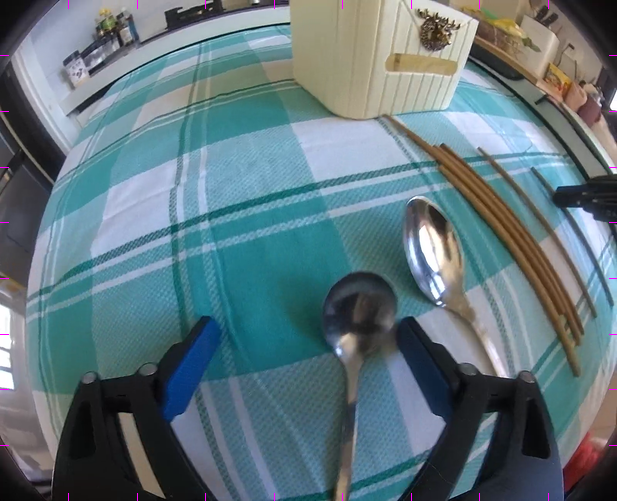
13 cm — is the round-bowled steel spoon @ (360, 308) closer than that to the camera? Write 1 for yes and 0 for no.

1

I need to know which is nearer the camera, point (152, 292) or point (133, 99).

point (152, 292)

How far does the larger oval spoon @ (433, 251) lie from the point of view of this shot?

around 11.1 cm

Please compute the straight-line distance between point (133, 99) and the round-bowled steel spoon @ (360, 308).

around 43.4 cm

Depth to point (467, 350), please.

around 10.5 cm

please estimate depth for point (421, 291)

around 12.2 cm

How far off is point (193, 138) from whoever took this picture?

around 17.8 cm

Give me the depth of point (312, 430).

around 9.3 cm

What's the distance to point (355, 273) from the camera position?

around 10.6 cm

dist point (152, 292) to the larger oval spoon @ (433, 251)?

around 16.1 cm

